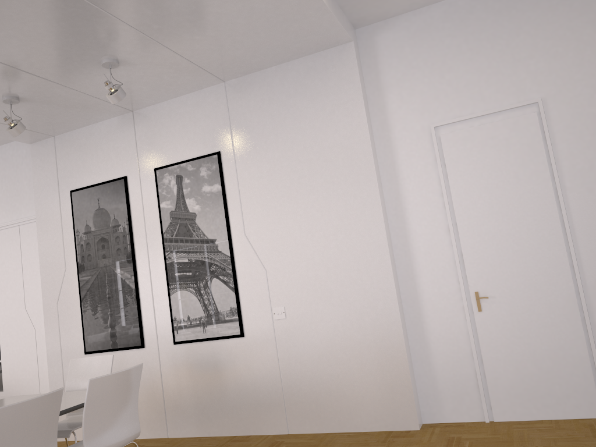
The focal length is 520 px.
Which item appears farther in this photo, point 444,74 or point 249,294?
point 249,294

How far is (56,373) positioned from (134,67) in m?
3.43

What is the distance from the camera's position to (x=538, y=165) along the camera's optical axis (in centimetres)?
406

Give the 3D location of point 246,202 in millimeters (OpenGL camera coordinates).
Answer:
(-485, 98, -4862)

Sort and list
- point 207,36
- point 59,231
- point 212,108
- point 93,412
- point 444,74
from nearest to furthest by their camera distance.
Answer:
1. point 93,412
2. point 207,36
3. point 444,74
4. point 212,108
5. point 59,231

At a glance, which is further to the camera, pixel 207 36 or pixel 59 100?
pixel 59 100

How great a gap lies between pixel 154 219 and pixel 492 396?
3504 millimetres

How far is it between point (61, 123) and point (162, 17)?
2.37 metres

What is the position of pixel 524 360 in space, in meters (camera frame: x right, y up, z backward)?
(1.76, -1.15, -4.00)

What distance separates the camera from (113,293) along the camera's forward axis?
536cm

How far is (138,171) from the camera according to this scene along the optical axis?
537 centimetres

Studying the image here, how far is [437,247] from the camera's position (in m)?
4.33

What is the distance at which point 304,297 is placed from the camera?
4.58 m

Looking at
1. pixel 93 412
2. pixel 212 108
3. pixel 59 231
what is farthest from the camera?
pixel 59 231

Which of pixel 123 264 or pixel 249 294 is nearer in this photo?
pixel 249 294

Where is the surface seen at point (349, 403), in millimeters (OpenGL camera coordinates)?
(435, -1613, -4359)

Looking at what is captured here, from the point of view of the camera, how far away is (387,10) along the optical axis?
447 cm

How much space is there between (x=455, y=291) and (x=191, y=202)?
260cm

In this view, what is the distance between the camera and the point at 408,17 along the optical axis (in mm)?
4560

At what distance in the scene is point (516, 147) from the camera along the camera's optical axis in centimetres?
413

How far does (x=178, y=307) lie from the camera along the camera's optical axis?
199 inches

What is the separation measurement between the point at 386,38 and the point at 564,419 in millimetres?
3428

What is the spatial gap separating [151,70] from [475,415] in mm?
3976
